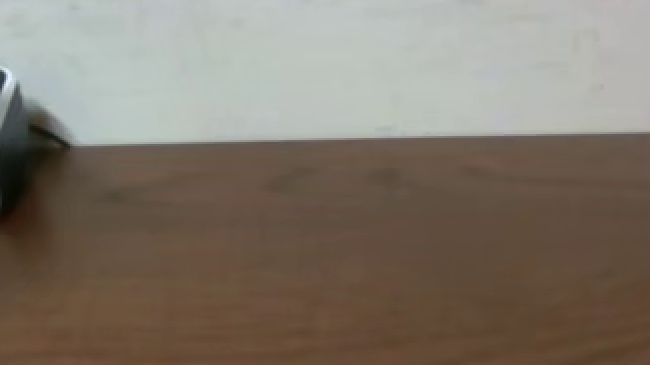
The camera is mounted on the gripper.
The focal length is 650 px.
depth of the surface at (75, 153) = 23.3 inches.
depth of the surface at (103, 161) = 22.6 inches.
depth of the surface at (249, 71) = 23.1 inches.
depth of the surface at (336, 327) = 14.6 inches.
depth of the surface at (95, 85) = 22.9 inches.
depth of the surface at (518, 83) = 24.0 inches.
